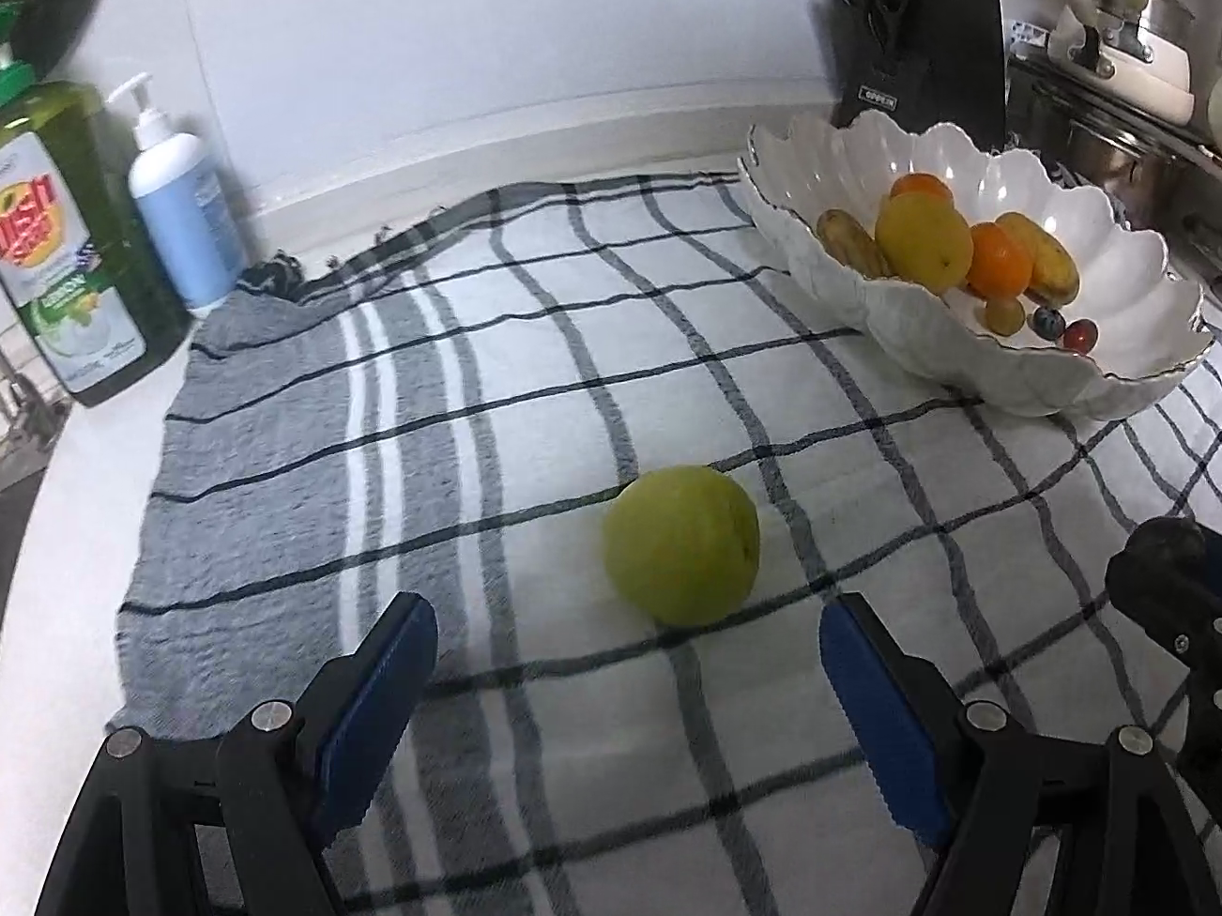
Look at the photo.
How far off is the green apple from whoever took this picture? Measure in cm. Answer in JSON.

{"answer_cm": 15.5}

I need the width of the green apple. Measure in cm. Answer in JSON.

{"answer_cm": 4.6}

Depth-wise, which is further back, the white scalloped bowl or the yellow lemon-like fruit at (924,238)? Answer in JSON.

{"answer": "yellow lemon-like fruit"}

